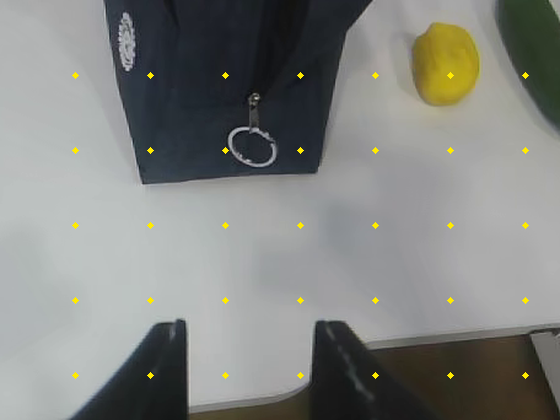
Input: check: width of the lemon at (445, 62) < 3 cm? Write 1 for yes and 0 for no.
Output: 0
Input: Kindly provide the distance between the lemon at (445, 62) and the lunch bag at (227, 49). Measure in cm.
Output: 21.0
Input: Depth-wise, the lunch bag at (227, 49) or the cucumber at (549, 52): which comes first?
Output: lunch bag
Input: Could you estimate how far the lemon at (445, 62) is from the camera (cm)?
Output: 44.9
